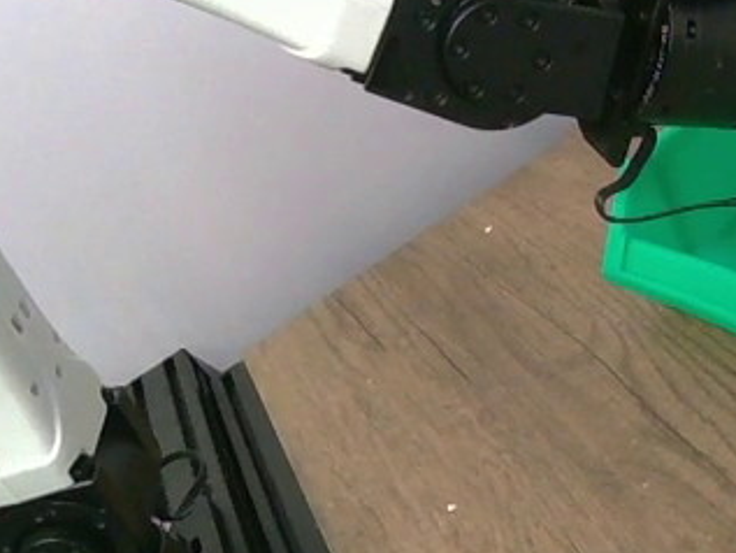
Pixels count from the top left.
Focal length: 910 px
**Pixel (300,126) — depth (inches)?**
That's 28.8 inches.

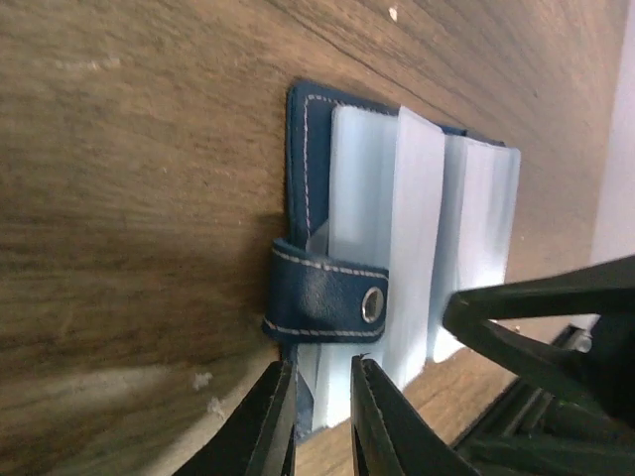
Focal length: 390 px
**Pixel (155,169) — depth (inches)?**
That's 3.0 inches.

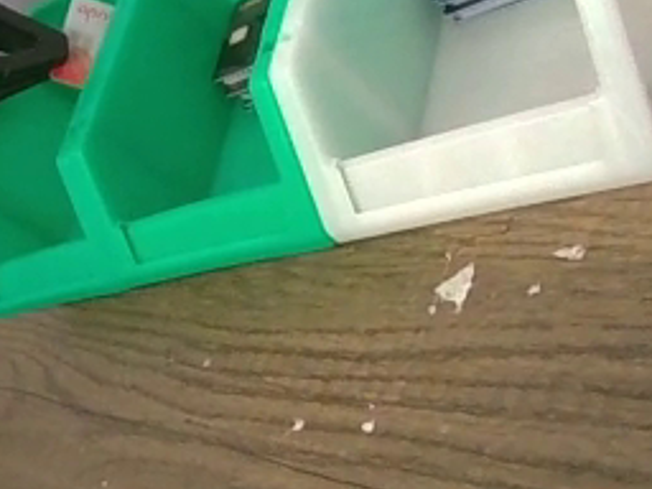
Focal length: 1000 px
**Pixel (648,77) — depth (inches)?**
That's 12.1 inches.

